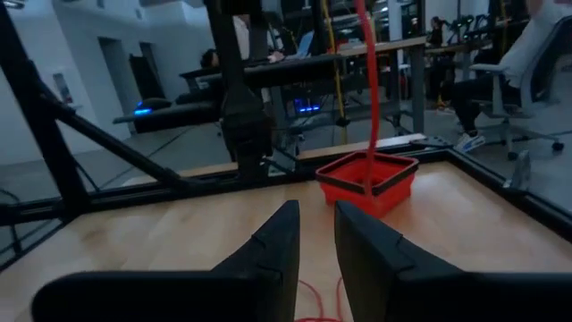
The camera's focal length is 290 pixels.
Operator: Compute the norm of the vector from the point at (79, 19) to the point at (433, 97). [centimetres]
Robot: Best guess: 543.2 centimetres.
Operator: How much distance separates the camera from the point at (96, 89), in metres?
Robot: That's 4.698 metres.
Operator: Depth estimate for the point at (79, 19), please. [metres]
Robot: 4.546 metres from the camera.
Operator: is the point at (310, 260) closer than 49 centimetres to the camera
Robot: Yes.
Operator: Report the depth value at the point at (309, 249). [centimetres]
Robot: The camera is 35.7 centimetres from the point at (309, 249).
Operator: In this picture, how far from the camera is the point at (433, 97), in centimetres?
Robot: Approximately 377.5 centimetres.
